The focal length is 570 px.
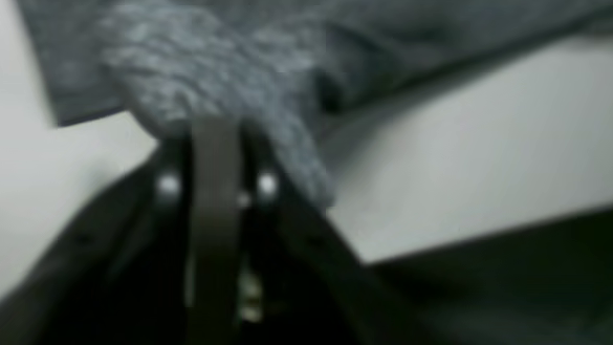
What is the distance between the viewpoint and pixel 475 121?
294 millimetres

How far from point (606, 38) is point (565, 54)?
3.0cm

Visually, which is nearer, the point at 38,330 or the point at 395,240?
the point at 38,330

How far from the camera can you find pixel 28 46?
0.656ft

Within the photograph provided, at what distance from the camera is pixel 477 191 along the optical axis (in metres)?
0.297

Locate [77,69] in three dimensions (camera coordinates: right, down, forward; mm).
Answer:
(-88, -40, 208)

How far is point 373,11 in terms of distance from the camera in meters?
0.265

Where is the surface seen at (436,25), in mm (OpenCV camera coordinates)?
(58, -68, 280)

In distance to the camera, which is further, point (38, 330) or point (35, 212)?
point (35, 212)

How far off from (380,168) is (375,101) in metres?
0.031

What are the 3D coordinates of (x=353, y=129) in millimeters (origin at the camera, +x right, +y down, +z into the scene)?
(20, -19, 265)

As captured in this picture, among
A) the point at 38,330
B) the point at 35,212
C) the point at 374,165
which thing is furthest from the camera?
the point at 374,165

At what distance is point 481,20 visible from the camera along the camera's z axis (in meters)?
0.291

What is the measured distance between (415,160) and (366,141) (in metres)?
0.028

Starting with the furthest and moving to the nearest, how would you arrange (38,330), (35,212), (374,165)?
(374,165)
(35,212)
(38,330)

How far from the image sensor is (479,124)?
29.5 centimetres

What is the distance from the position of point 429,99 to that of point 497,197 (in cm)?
6.3

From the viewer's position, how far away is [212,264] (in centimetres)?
9.5

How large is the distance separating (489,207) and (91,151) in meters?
0.195

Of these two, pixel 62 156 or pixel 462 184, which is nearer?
pixel 62 156

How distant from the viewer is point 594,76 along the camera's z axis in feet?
1.083

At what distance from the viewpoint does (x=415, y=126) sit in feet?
0.910

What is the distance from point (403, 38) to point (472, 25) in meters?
0.038
